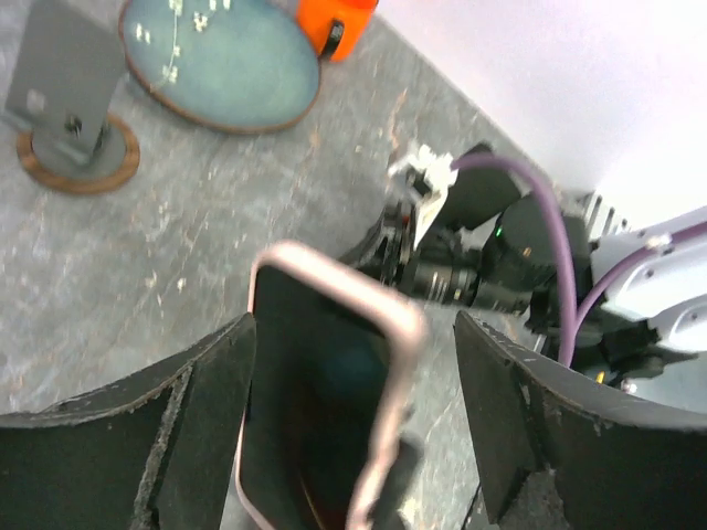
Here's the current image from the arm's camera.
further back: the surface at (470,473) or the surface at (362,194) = The surface at (362,194)
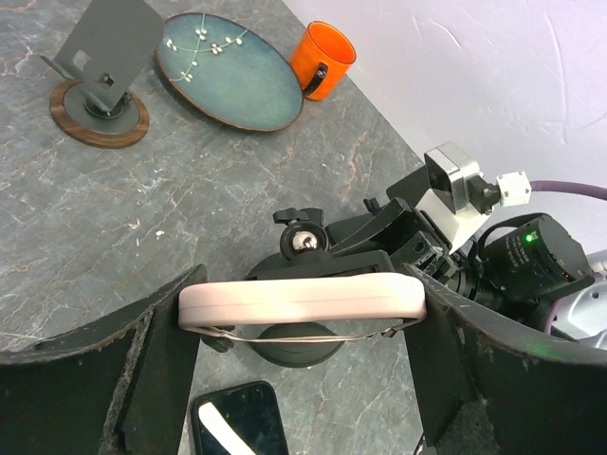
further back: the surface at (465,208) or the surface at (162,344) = The surface at (465,208)
